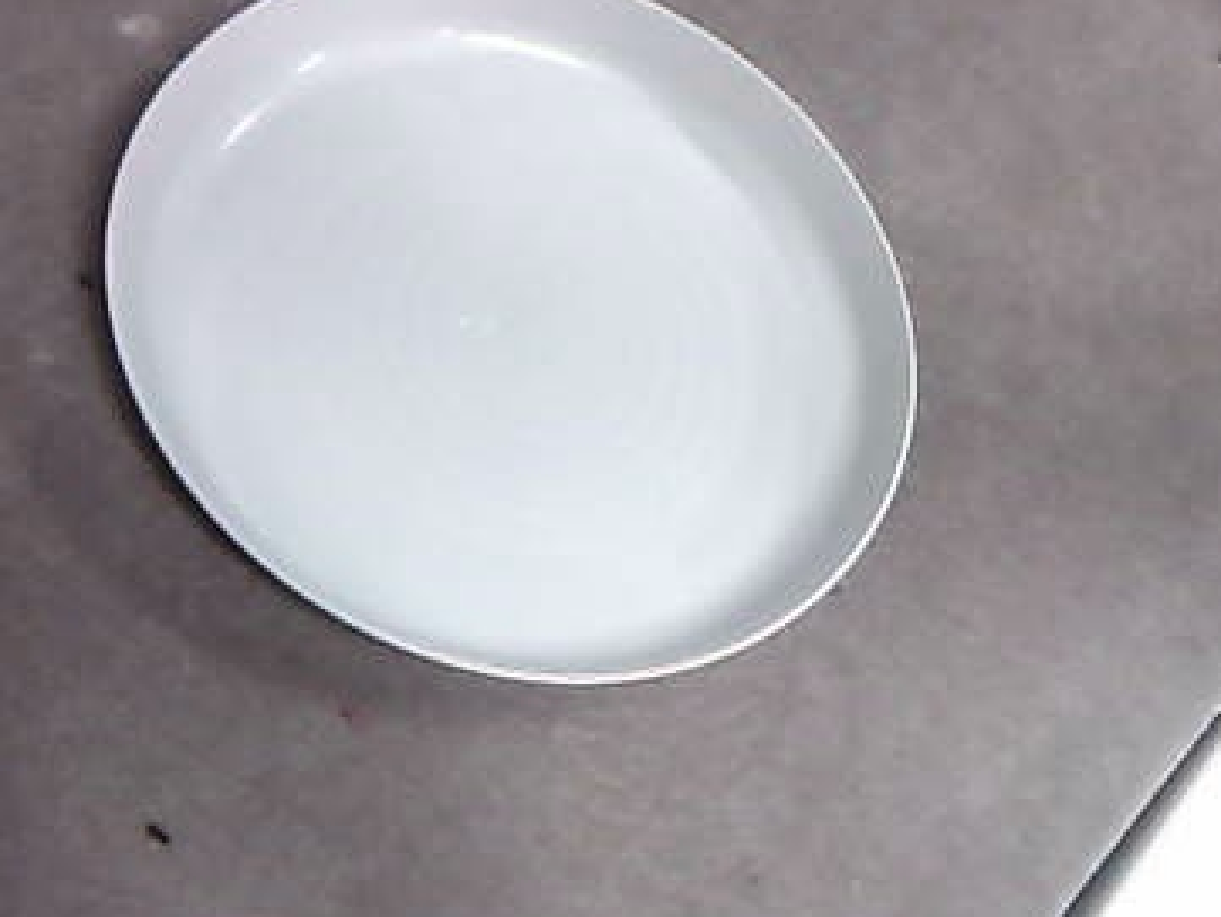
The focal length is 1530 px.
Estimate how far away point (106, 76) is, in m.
0.35
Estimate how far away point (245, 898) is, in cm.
30.4
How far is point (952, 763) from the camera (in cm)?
37.1
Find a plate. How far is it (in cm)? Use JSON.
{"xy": [509, 306], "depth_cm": 36.6}
